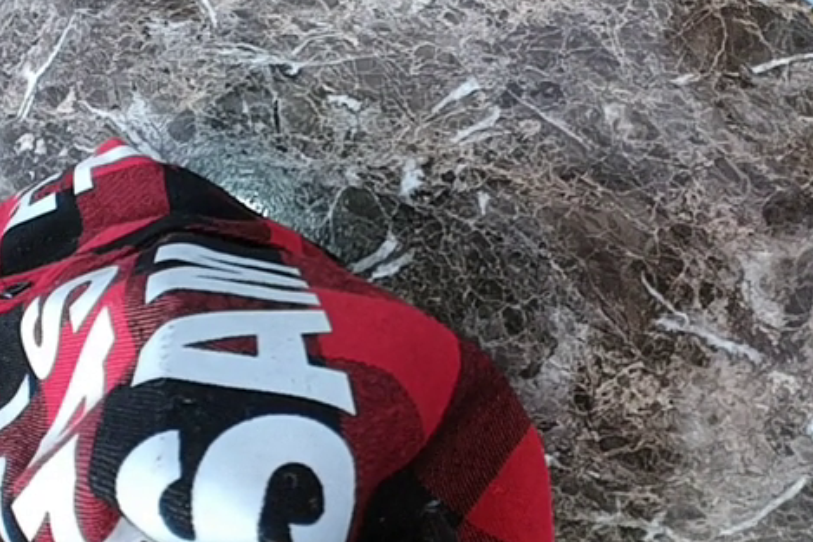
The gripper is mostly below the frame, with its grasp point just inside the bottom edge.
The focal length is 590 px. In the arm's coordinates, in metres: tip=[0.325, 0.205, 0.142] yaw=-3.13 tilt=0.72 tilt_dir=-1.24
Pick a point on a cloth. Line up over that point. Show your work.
Cloth: pixel (163, 442)
Spot straight below the gripper: (336, 532)
Error right in the image ≈ -0.017 m
Error up in the image ≈ 0.018 m
Image right, in the arm's axes = (cos(yaw), sin(yaw)) = (cos(-3.13), sin(-3.13)) = (-1.000, -0.012)
Image up, in the arm's axes = (-sin(yaw), cos(yaw)) = (0.012, -1.000)
Move = error right × image right + error up × image up = -0.017 × (-1.000, -0.012) + 0.018 × (0.012, -1.000) = (0.017, -0.018) m
Target = tip + move = (0.325, 0.205) + (0.017, -0.018) = (0.342, 0.187) m
Distance to move = √(0.017² + (-0.018)²) = 0.025 m
Already lined up (within 0.02 m)? 0.025 ≥ 0.02, so no
